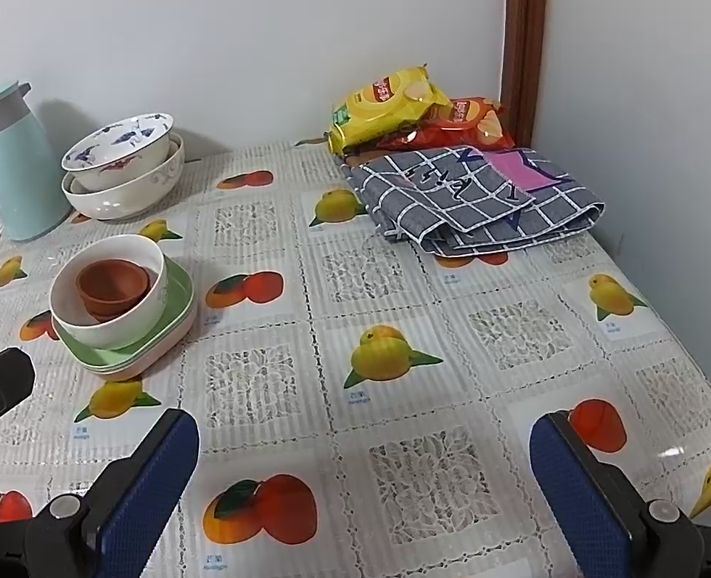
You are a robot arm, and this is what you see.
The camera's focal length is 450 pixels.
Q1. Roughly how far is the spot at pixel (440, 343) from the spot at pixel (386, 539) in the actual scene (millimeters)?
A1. A straight line from the spot at pixel (440, 343) to the spot at pixel (386, 539) would be 184 mm long.

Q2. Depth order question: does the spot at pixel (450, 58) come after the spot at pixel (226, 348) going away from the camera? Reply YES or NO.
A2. YES

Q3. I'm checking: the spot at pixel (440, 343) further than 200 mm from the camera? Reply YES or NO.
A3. YES

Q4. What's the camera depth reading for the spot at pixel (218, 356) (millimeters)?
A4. From where the picture was taken, the spot at pixel (218, 356) is about 392 mm away.

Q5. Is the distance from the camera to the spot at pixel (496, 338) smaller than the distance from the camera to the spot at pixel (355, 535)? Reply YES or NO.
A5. NO

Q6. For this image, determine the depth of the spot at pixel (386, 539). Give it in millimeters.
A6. Looking through the camera, the spot at pixel (386, 539) is about 268 mm away.

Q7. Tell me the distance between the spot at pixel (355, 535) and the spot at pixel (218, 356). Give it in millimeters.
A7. The spot at pixel (218, 356) lies at a distance from the spot at pixel (355, 535) of about 203 mm.

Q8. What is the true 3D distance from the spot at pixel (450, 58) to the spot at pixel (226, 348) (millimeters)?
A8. As the crow flies, the spot at pixel (450, 58) to the spot at pixel (226, 348) is 633 mm.

